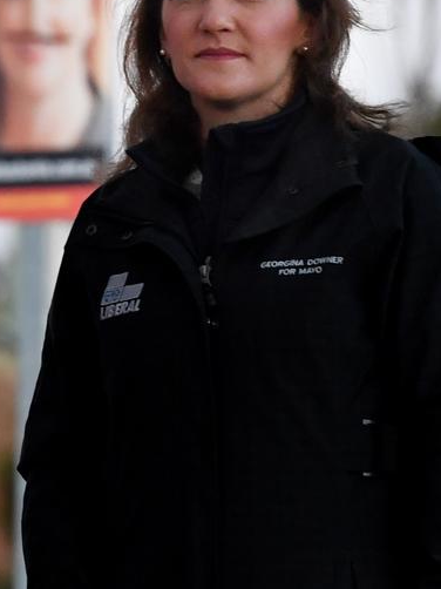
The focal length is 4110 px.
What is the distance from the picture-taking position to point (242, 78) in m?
6.48

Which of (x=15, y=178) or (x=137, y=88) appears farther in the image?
(x=15, y=178)

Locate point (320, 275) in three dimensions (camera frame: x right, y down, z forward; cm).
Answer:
(15, -3, 602)

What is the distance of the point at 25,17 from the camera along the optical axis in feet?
42.7

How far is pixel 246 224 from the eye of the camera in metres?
6.14

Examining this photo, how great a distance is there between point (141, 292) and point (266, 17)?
524mm

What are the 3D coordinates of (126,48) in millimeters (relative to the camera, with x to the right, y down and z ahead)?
(-168, -437, 7300)

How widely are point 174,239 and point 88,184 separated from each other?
6558 millimetres

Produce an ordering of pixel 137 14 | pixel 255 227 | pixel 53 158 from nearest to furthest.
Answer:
1. pixel 255 227
2. pixel 137 14
3. pixel 53 158

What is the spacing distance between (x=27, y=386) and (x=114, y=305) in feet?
21.4

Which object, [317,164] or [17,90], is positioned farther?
[17,90]

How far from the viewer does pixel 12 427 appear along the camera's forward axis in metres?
62.5

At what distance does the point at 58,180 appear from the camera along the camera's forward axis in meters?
12.8

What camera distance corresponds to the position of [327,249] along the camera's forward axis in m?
6.06

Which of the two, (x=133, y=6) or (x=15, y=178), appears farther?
(x=15, y=178)

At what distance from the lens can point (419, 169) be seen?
20.4 ft

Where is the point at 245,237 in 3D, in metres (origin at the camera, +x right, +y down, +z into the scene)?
(0.04, -0.08, 6.11)

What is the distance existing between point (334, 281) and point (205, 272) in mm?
256

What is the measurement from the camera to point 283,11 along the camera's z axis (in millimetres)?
6569

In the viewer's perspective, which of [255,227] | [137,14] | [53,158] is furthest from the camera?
[53,158]

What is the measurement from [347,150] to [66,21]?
6.67 metres

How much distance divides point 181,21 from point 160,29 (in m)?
0.58

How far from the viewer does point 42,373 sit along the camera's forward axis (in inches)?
270
